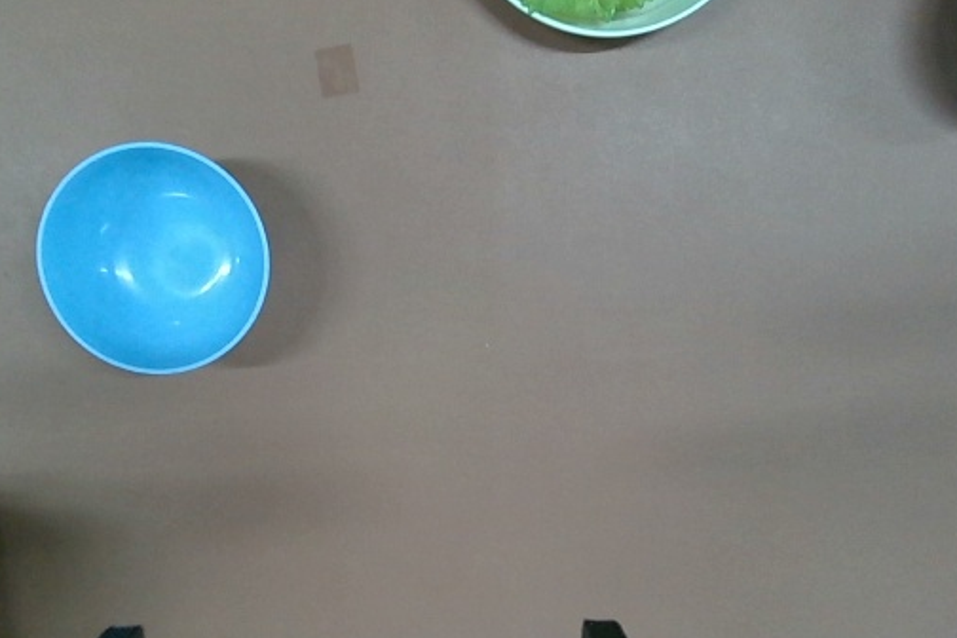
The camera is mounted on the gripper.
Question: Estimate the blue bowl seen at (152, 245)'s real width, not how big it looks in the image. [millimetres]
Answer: 132 mm.

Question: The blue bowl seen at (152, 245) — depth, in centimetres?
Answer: 46.8 cm.

